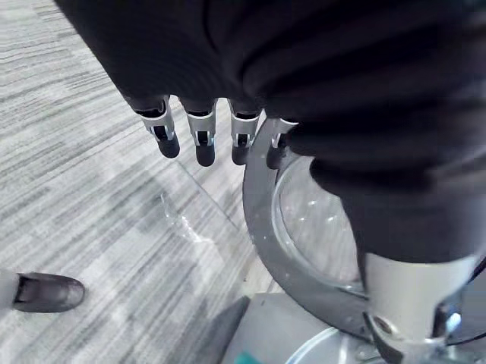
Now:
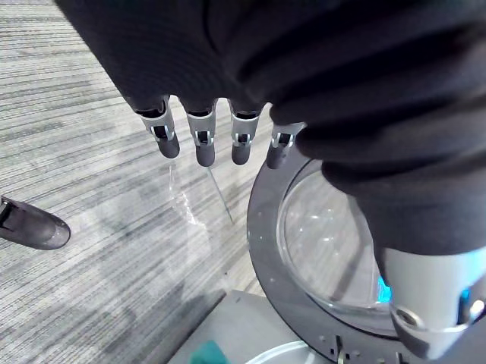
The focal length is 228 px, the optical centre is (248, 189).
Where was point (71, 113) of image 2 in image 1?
[54, 176]
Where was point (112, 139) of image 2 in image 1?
[100, 187]
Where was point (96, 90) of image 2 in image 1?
[72, 147]
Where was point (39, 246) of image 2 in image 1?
[58, 309]
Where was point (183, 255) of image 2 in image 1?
[198, 275]
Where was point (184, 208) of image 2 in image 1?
[186, 229]
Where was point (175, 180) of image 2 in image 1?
[169, 206]
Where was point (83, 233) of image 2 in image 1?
[96, 283]
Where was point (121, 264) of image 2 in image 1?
[141, 302]
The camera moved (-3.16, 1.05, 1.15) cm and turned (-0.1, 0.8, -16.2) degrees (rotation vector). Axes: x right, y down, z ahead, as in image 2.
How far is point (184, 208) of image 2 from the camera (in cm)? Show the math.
Match in image 1: (186, 229)
Lens distortion: small
Corrected for the turn = (186, 229) rotated by (0.1, -0.8, 16.2) degrees = (174, 209)
Shift in x = 174 - 184 = -10 px
Pixels from centre = 174 - 248 = -74 px
Depth = (focal length × move right - pixels from centre × move ahead) / shift = (228 × (-3.16) - (-74) × 1.15) / (-10) = (-720.48 - (-85.1)) / (-10) = -635.38 / (-10) = 63.5 cm
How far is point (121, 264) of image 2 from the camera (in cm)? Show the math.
Match in image 1: (141, 302)
Lens distortion: small
Corrected for the turn = (141, 302) rotated by (0.1, -0.8, 16.2) degrees = (110, 267)
Shift in x = 110 - 121 = -11 px
Pixels from centre = 110 - 248 = -138 px
Depth = (focal length × move right - pixels from centre × move ahead) / shift = (228 × (-3.16) - (-138) × 1.15) / (-11) = (-720.48 - (-158.7)) / (-11) = -561.78 / (-11) = 51.1 cm
